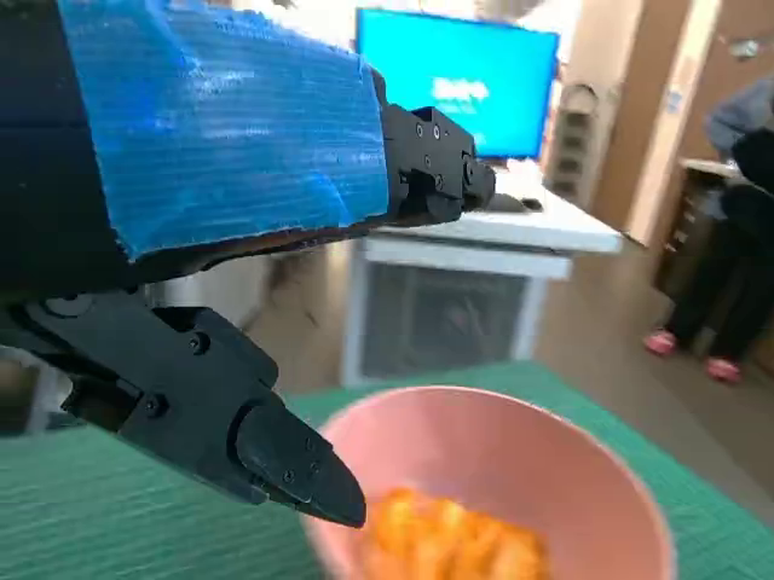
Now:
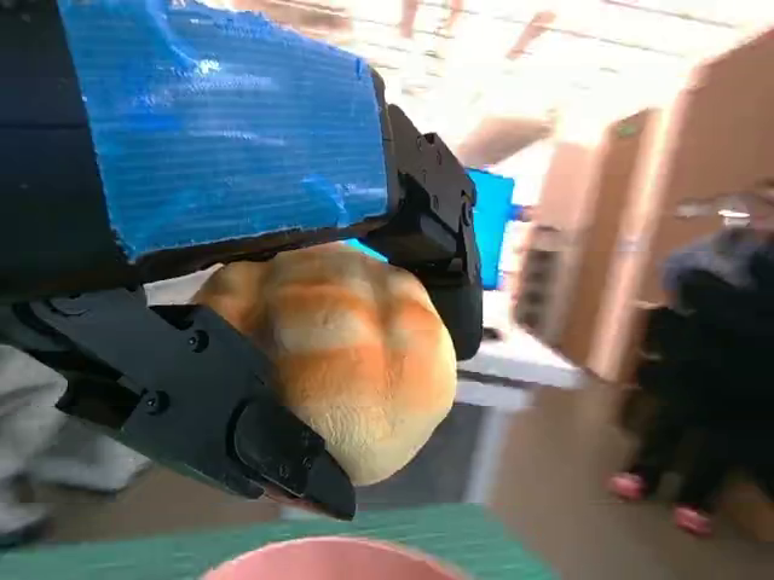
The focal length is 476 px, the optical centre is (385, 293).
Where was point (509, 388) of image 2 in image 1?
[551, 258]
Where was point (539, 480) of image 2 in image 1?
[576, 343]
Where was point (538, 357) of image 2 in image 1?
[579, 225]
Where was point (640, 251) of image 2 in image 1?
[688, 103]
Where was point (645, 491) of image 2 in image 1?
[678, 347]
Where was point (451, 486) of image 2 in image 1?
[495, 351]
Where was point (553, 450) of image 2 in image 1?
[589, 314]
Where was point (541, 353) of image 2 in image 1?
[581, 221]
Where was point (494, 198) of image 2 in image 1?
[533, 56]
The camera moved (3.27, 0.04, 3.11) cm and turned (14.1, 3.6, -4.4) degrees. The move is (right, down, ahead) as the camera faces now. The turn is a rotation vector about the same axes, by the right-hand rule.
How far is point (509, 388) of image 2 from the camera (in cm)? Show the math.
Match in image 1: (551, 258)
Lens distortion: small
Without the rotation = (551, 258) rotated by (-14.1, -3.6, 4.4) degrees = (518, 387)
Disparity in x = 518 − 509 = 9 px, too small to triangulate
Estimated depth ≈ 119.2 cm
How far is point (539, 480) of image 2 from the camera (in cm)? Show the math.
Match in image 1: (576, 343)
Lens distortion: small
Without the rotation = (576, 343) rotated by (-14.1, -3.6, 4.4) degrees = (543, 479)
Disparity in x = 543 − 539 = 4 px, too small to triangulate
Estimated depth ≈ 230.1 cm
